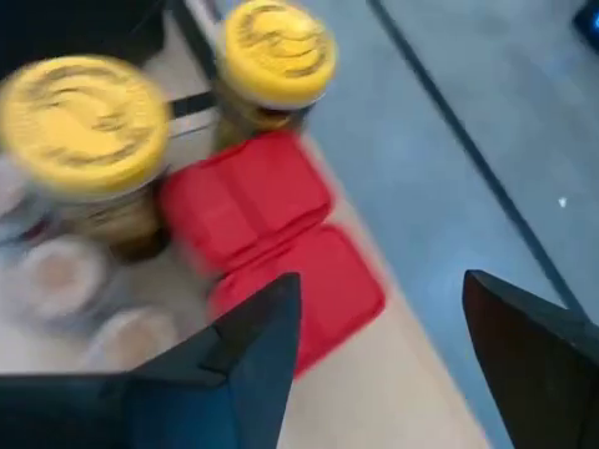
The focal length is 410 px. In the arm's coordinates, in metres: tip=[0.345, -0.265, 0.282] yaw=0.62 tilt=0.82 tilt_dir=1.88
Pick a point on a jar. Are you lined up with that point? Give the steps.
Jar: pixel (77, 111)
Going straight down, the gripper lands at: (324, 326)
Error right in the picture ≈ -0.093 m
Error up in the picture ≈ 0.059 m
Picture right, in the arm's axes = (cos(yaw), sin(yaw)) = (cos(0.62), sin(0.62)) = (0.814, 0.581)
Picture up, in the arm's axes = (-sin(yaw), cos(yaw)) = (-0.581, 0.814)
Move = error right × picture right + error up × picture up = -0.093 × (0.814, 0.581) + 0.059 × (-0.581, 0.814) = (-0.110, -0.006) m
Goal = tip + move = (0.345, -0.265) + (-0.110, -0.006) = (0.235, -0.271) m
Distance to move = √((-0.110)² + (-0.006)²) = 0.110 m
Lined up (within 0.02 m)? 0.110 ≥ 0.02, so no
